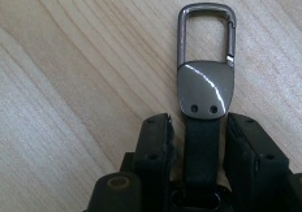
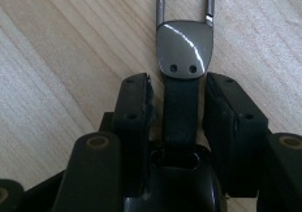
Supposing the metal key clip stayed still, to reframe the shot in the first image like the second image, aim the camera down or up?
Down.
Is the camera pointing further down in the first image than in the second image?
No.
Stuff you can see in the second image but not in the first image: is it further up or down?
Down.
